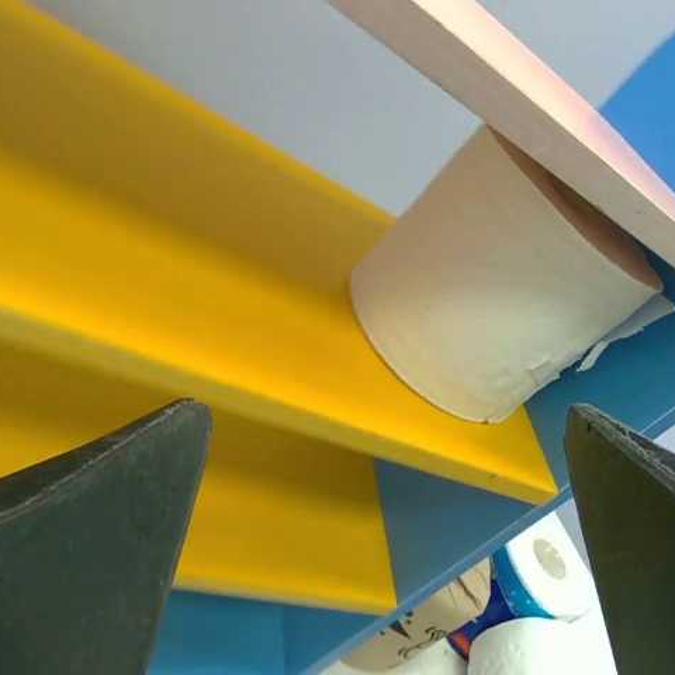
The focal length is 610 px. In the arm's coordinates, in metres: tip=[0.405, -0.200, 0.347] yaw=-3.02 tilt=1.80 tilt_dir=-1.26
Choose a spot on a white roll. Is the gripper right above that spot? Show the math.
White roll: at (505, 274)
Going straight down, the gripper lands at: (259, 535)
Offset right in the picture: about 0.044 m
Offset up in the picture: about 0.105 m
Picture right, in the arm's axes = (cos(yaw), sin(yaw)) = (cos(-3.02), sin(-3.02)) = (-0.993, -0.121)
Picture up, in the arm's axes = (-sin(yaw), cos(yaw)) = (0.121, -0.993)
Move = offset right * picture right + offset up * picture up = 0.044 * (-0.993, -0.121) + 0.105 * (0.121, -0.993) = (-0.031, -0.110) m
Goal = tip + move = (0.405, -0.200) + (-0.031, -0.110) = (0.374, -0.310) m
Length of the move = sqrt((-0.031)^2 + (-0.110)^2) = 0.114 m
Lined up (within 0.02 m)? 0.114 >= 0.02, so no
